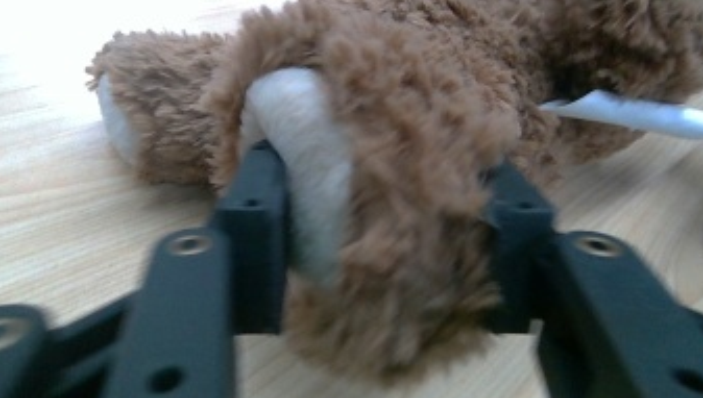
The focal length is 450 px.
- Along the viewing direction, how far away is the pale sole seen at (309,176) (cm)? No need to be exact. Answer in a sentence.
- Judging by eye, the pale sole seen at (309,176) is 9 centimeters from the camera.
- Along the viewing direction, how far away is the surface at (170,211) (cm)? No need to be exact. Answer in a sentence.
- Judging by eye, the surface at (170,211) is 21 centimeters from the camera.
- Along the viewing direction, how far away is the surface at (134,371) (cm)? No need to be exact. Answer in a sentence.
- Judging by eye, the surface at (134,371) is 5 centimeters from the camera.
